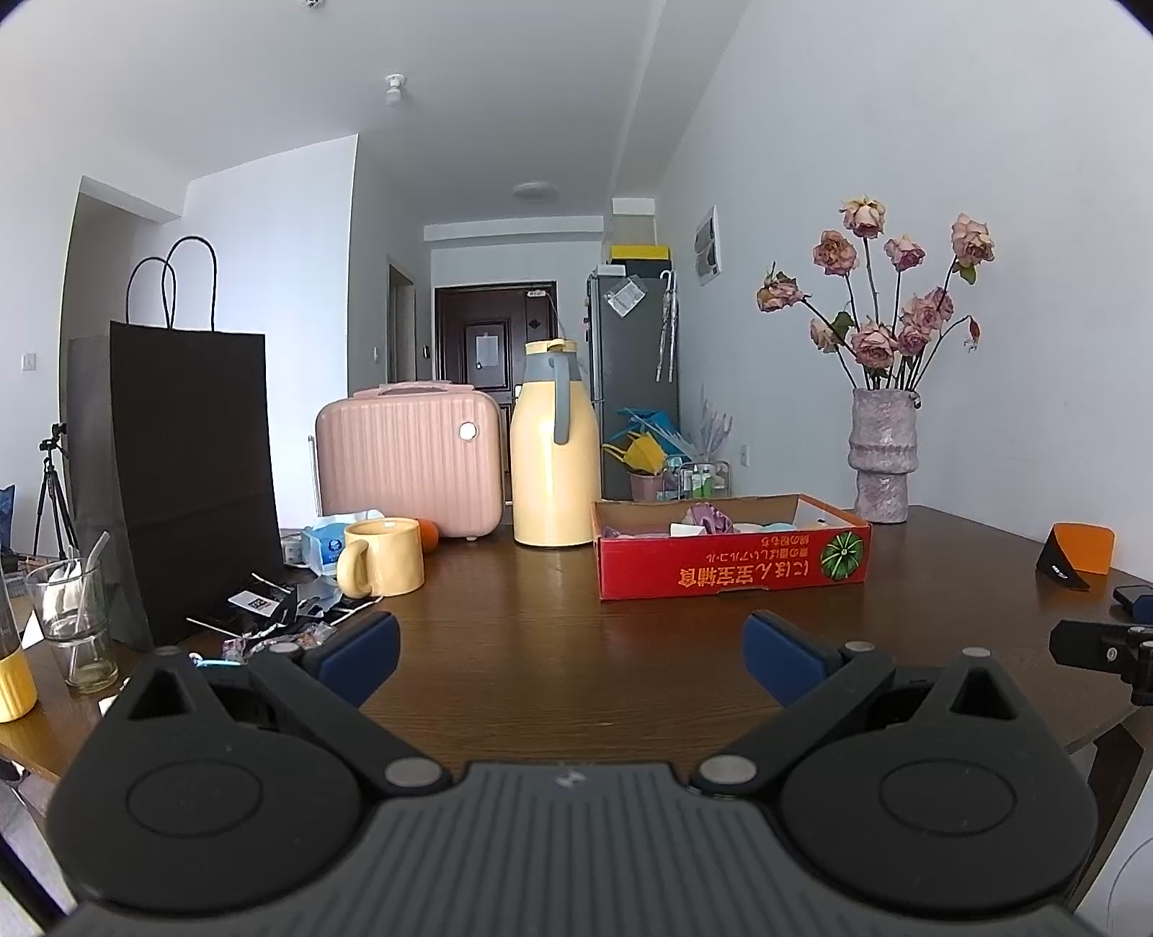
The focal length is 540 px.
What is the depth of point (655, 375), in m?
3.401
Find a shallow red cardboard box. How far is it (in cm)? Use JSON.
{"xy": [732, 570], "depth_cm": 57.1}
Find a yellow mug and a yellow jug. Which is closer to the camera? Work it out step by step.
Yellow mug: pixel (383, 556), depth: about 59.2 cm
Yellow jug: pixel (553, 446), depth: about 78.1 cm
Compare the depths: 59.2 < 78.1
Closer: yellow mug
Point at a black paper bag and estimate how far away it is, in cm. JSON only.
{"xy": [192, 468], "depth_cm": 46.9}
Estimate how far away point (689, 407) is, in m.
3.162
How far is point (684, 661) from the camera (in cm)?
43.0
